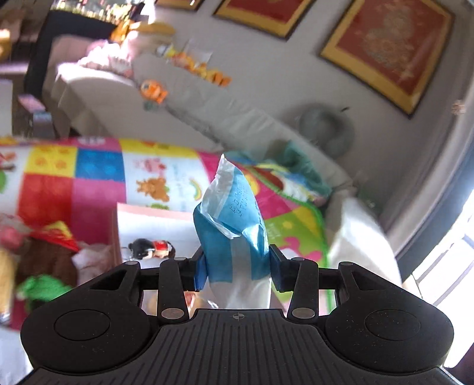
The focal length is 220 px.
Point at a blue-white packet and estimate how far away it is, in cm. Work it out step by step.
Location: (229, 225)
Edges: (201, 242), (264, 226)
Span in the image = √((264 − 201)² + (242 − 226)²) = 65 px
Actual span ≈ 3.6 cm
Distance = focal length × actual span ÷ span in the image = 220 × 3.6 ÷ 65 = 12.2 cm
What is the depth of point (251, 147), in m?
1.111
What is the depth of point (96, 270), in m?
0.196
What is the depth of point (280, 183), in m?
0.633
